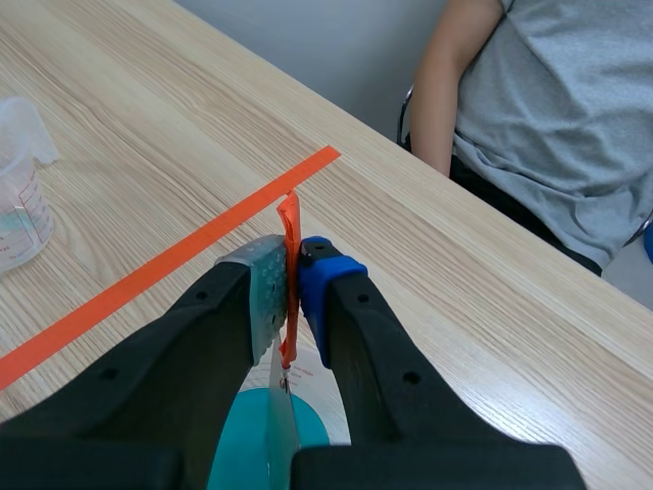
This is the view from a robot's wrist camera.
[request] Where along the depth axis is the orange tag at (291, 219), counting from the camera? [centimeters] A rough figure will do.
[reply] I'd estimate 12 centimeters.
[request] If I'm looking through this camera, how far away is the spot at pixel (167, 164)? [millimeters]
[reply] Around 383 millimeters.
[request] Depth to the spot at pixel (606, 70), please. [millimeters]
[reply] The spot at pixel (606, 70) sits about 560 millimeters away.
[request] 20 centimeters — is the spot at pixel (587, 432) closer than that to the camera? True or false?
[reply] false
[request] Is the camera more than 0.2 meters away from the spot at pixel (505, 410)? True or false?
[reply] true
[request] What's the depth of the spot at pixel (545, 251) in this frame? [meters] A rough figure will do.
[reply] It's 0.39 meters away.
